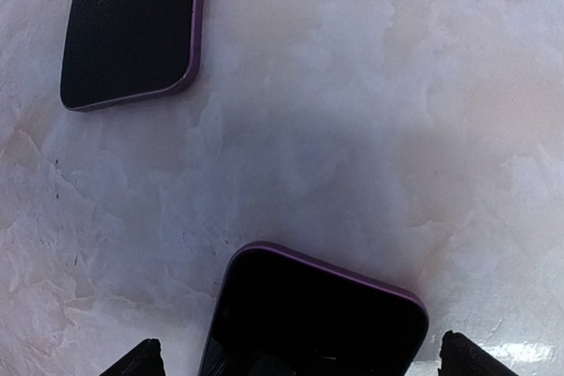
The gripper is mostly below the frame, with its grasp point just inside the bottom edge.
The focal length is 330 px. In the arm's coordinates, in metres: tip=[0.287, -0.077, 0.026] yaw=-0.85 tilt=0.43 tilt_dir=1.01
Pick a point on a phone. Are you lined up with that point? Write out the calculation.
Phone: at (312, 339)
Spot straight below the gripper: (305, 344)
Offset right in the image ≈ 0.002 m
Offset up in the image ≈ 0.002 m
Image right, in the arm's axes = (cos(yaw), sin(yaw)) = (cos(-0.85), sin(-0.85)) = (0.660, -0.751)
Image up, in the arm's axes = (-sin(yaw), cos(yaw)) = (0.751, 0.660)
Move = offset right * image right + offset up * image up = 0.002 * (0.660, -0.751) + 0.002 * (0.751, 0.660) = (0.003, 0.000) m
Target = tip + move = (0.287, -0.077) + (0.003, 0.000) = (0.290, -0.077) m
Distance to move = sqrt(0.003^2 + 0.000^2) = 0.003 m
Lined up (within 0.02 m)? 0.003 < 0.02, so yes
